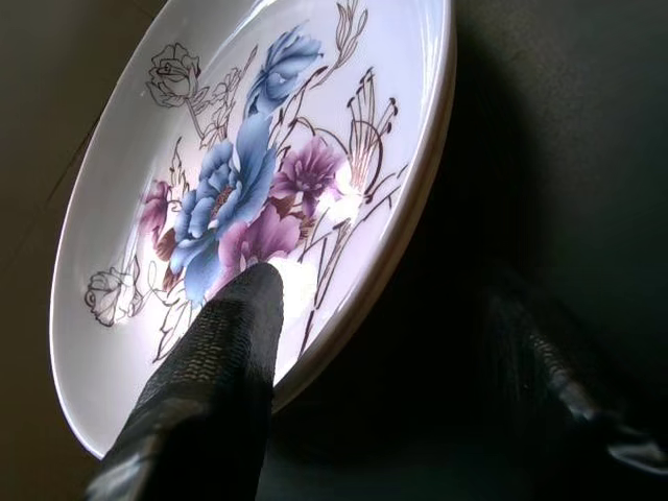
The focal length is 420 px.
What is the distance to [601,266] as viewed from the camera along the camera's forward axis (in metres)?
0.085

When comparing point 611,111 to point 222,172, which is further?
point 222,172

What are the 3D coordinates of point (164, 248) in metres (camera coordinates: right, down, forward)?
(-0.077, 0.002, 0.194)

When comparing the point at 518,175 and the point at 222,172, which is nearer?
the point at 518,175

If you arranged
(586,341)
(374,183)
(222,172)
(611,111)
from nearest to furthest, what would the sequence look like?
(586,341) < (611,111) < (374,183) < (222,172)

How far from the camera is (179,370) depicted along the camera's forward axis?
6.3 cm

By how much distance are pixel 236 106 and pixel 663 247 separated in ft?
0.542

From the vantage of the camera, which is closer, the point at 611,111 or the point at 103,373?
the point at 611,111

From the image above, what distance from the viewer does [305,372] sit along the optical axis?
92mm

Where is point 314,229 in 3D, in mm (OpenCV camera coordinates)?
(-6, -5, 130)

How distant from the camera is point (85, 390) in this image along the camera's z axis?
167mm

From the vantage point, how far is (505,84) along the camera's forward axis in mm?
108

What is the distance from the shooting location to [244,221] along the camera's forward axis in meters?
0.158

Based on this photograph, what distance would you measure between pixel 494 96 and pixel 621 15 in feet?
0.100

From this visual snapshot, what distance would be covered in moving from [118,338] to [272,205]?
9.7cm

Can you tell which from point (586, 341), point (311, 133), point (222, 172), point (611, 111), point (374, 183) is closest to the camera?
point (586, 341)

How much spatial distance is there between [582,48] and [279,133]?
0.100m

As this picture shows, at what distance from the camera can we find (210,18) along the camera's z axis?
203mm

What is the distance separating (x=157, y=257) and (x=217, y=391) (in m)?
0.150

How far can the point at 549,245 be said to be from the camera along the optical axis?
0.092m

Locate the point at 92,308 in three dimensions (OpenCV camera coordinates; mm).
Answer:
(-112, 29, 196)

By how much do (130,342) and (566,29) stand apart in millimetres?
188

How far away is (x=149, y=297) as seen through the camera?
7.31 inches
